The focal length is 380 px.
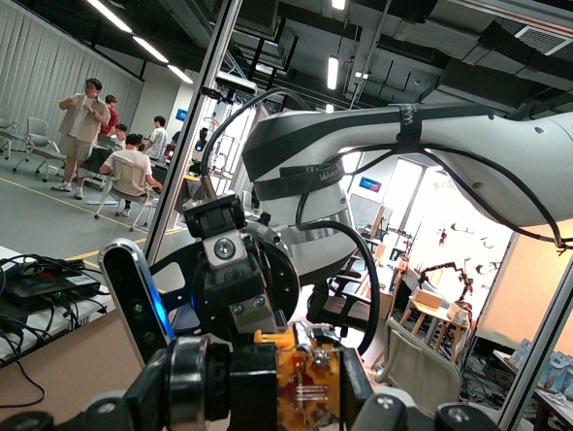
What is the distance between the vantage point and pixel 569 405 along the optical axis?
1.79 m

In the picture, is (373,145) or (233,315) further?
(373,145)

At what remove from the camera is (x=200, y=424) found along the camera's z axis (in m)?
0.13

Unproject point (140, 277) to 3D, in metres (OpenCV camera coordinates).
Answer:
(-0.080, 0.034, 0.203)

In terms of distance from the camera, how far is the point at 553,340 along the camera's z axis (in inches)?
42.84

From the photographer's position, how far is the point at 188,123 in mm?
1109

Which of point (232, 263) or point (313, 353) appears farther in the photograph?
point (232, 263)

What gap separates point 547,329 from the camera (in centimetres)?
109.5

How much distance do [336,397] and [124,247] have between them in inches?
5.30

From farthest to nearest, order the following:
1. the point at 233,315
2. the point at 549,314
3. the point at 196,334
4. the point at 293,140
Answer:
the point at 549,314, the point at 293,140, the point at 196,334, the point at 233,315

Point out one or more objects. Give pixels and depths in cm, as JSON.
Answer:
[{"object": "switch", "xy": [304, 393], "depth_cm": 13.1}]

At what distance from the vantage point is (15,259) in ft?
3.30

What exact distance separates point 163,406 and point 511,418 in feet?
4.34

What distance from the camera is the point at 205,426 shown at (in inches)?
5.17

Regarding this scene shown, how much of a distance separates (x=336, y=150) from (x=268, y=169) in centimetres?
7.1

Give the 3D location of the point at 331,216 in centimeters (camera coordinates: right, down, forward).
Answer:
(4.5, 0.1, 37.9)

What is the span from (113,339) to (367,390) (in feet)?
3.23

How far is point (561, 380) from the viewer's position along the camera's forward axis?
1.92 m
